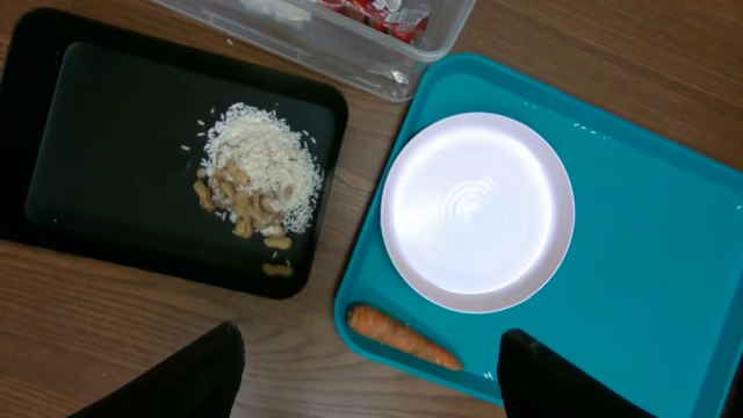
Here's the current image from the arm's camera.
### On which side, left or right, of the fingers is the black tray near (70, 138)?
Pretty sure it's left.

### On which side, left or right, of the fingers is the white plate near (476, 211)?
Pretty sure it's right.

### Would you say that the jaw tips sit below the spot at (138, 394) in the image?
No.

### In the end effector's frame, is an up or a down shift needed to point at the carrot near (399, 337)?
The gripper should go down.

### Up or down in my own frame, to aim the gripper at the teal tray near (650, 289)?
The gripper should go down.

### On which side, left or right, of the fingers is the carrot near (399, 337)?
Pretty sure it's right.

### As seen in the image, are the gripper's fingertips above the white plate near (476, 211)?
No.

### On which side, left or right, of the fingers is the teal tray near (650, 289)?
Pretty sure it's right.

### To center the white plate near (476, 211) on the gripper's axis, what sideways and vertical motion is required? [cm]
Move 10 centimeters right and 9 centimeters down.

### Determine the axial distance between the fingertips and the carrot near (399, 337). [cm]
The carrot near (399, 337): 19 centimeters.

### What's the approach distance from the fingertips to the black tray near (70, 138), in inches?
About 10 inches, forward only.

